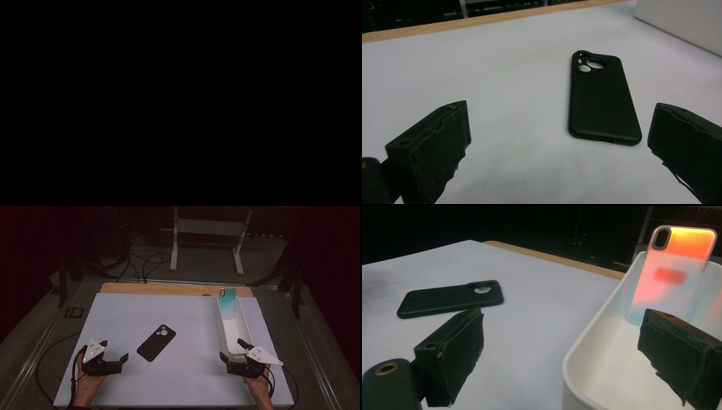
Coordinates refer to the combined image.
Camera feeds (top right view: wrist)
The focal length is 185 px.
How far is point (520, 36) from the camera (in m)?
0.35
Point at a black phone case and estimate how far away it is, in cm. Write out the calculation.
Location: (602, 99)
Edge pixels: (570, 96), (631, 99)
Size in pixels = sqrt((631 - 570)^2 + (99 - 96)^2) = 61 px
Real size ≈ 7.5 cm
Distance from the camera = focal length * real size / size in pixels = 185 * 7.5 / 61 = 22.7 cm
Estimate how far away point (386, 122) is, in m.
0.20
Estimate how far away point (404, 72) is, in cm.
25.5
